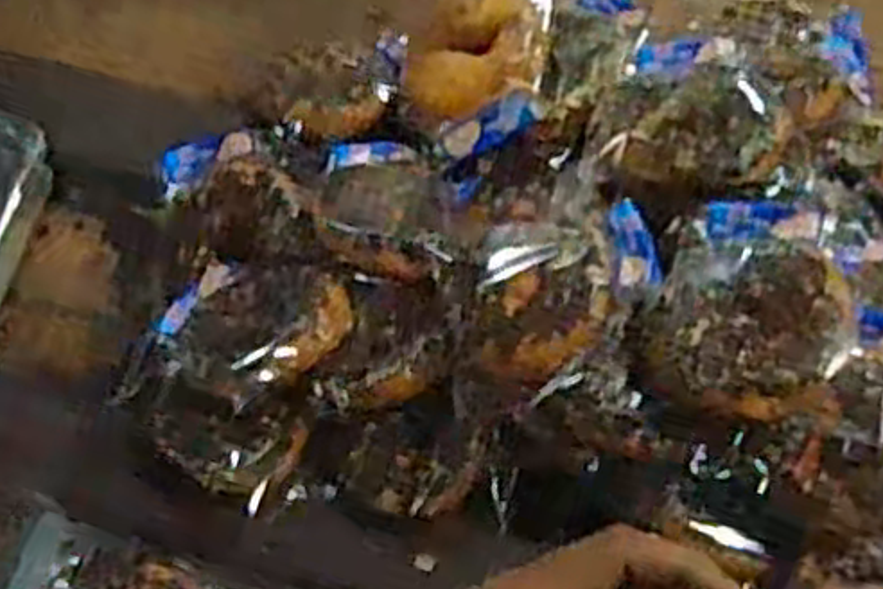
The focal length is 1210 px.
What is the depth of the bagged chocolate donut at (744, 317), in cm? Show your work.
Edges: (633, 335), (856, 334)
Actual size ≈ 10.1 cm
Size in pixels = sqrt((856 - 633)^2 + (335 - 334)^2) = 223 px
Distance from the camera = focal length * actual size / size in pixels = 1210 * 10.1 / 223 = 54.8 cm
